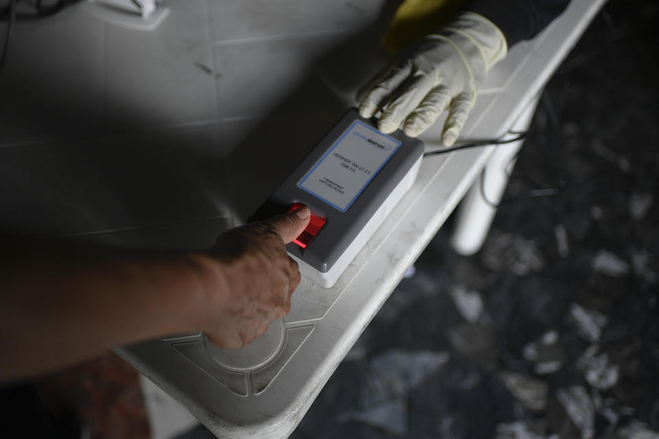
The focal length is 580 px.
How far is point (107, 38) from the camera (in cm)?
74.6
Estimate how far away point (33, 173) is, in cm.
63.5
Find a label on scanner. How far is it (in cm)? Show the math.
Pixel: (349, 166)
Edge pixels: (315, 196), (385, 134)
Apparent span = √((385 − 315)² + (196 − 134)²) = 94 px
True span ≈ 9.1 cm
Depth = focal length × true span ÷ apparent span = 580 × 9.1 ÷ 94 = 56.1 cm
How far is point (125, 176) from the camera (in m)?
0.632
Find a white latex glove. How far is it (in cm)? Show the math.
Pixel: (437, 78)
Edge pixels: (379, 127), (498, 27)
Apparent span = √((498 − 379)² + (127 − 27)²) = 155 px
True span ≈ 16.9 cm
Depth = focal length × true span ÷ apparent span = 580 × 16.9 ÷ 155 = 63.2 cm
